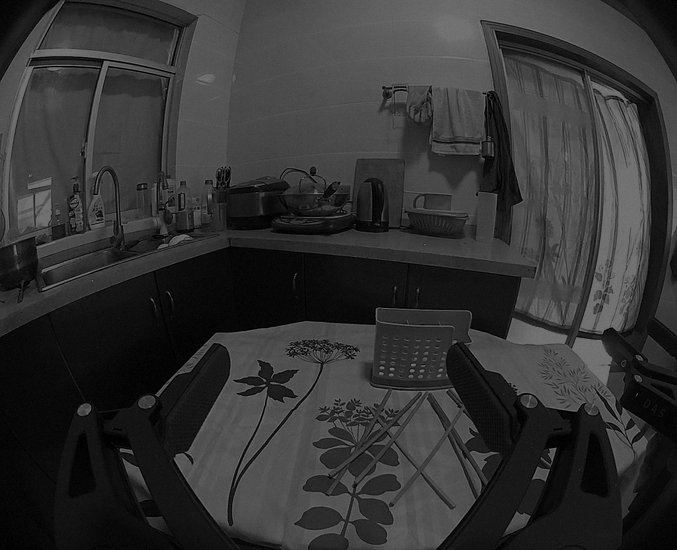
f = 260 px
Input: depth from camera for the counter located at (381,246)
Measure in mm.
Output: 824 millimetres
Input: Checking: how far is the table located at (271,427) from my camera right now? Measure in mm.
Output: 361 millimetres
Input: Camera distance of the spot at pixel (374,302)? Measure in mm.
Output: 863 millimetres
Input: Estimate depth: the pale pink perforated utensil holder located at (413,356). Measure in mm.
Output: 433 millimetres
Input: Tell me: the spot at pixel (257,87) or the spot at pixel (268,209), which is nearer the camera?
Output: the spot at pixel (268,209)
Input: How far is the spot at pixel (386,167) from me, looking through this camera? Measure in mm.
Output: 1229 millimetres
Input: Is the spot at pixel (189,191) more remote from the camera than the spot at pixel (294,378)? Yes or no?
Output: yes
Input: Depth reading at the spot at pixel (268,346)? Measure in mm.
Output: 597 millimetres
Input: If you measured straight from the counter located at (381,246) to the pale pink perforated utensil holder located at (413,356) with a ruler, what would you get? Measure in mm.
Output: 455 millimetres
